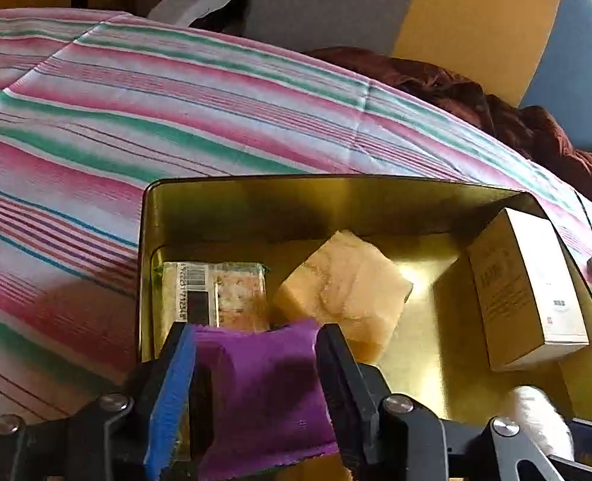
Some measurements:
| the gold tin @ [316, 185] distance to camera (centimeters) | 19.5 |
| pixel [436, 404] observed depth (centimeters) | 18.3 |
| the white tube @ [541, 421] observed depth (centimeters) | 14.2 |
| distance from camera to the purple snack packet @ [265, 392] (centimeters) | 11.6 |
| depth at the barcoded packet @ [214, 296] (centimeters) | 16.7 |
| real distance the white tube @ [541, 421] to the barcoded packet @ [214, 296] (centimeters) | 18.3 |
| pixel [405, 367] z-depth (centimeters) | 19.3 |
